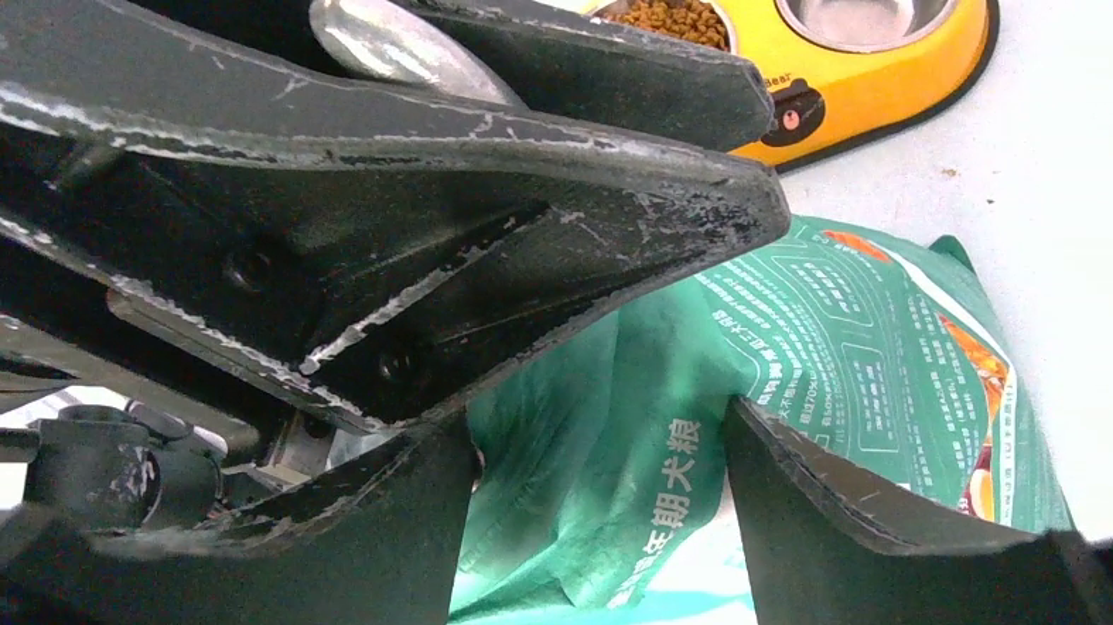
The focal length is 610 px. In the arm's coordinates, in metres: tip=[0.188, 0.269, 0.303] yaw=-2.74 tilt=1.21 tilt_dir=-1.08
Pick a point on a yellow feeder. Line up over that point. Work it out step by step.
Yellow feeder: at (867, 64)
Where the gripper would land: (602, 411)
Offset right in the picture ≈ 0.137 m
Offset up in the picture ≈ 0.292 m
Picture right, in the arm's axes = (cos(yaw), sin(yaw)) = (cos(-2.74), sin(-2.74)) = (-0.920, -0.391)
Picture up, in the arm's axes = (-sin(yaw), cos(yaw)) = (0.391, -0.920)
Move = offset right × picture right + offset up × picture up = 0.137 × (-0.920, -0.391) + 0.292 × (0.391, -0.920) = (-0.012, -0.322) m
Goal = tip + move = (0.188, 0.269) + (-0.012, -0.322) = (0.176, -0.053) m
Length of the move = √((-0.012)² + (-0.322)²) = 0.322 m
Lined up before moving (within 0.02 m)? 0.322 ≥ 0.02, so no
